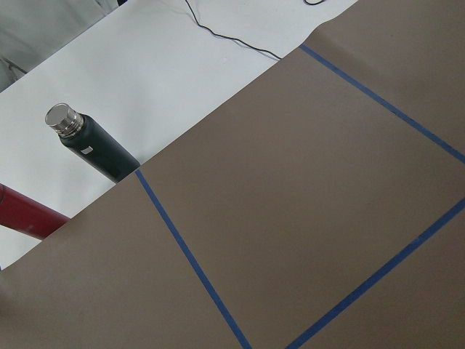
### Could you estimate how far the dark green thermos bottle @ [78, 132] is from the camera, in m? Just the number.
0.588

